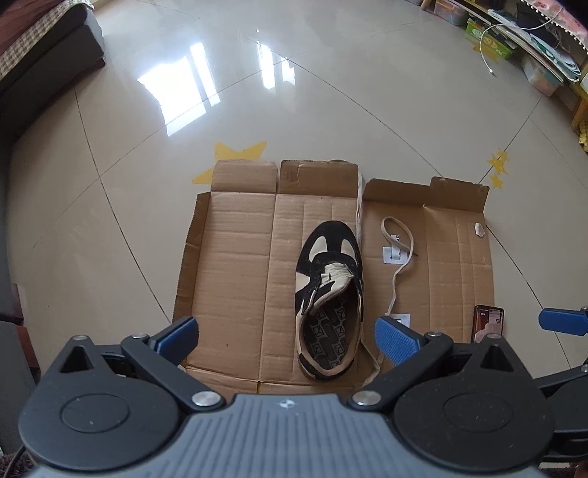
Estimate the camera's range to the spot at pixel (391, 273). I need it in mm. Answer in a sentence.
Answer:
The distance between the lens and the spot at pixel (391, 273) is 437 millimetres.
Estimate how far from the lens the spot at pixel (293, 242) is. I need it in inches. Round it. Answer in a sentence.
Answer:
The spot at pixel (293, 242) lies at roughly 18 inches from the camera.
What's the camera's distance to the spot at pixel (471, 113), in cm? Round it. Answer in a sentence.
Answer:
Measured from the camera, the spot at pixel (471, 113) is 56 centimetres away.
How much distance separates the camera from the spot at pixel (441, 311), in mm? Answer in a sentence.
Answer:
The estimated depth of the spot at pixel (441, 311) from the camera is 412 millimetres.
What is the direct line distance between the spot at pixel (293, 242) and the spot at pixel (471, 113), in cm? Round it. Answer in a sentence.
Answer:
Taking depth into account, the spot at pixel (293, 242) and the spot at pixel (471, 113) are 63 centimetres apart.
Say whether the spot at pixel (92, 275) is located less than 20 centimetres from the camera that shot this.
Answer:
no
